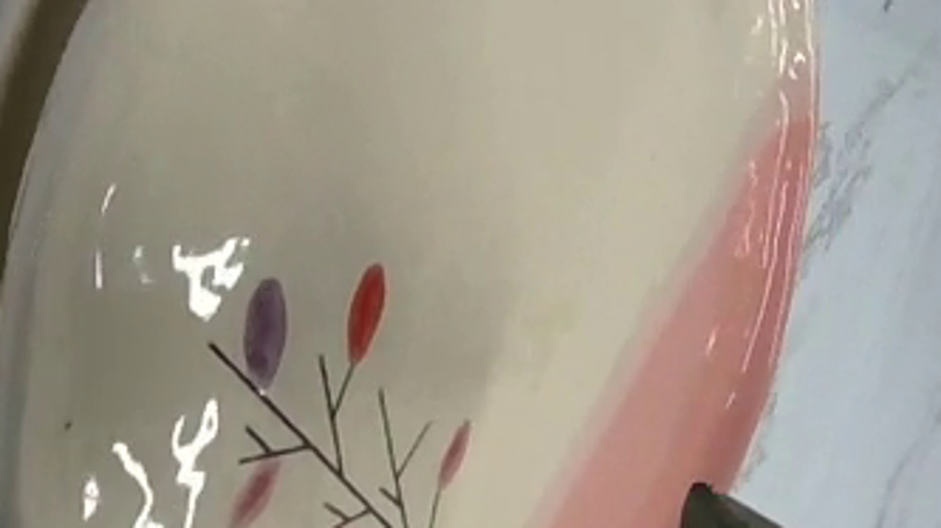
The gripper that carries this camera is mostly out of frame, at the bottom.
* **fingertip distance (the plate at (416, 196)):** 53 mm
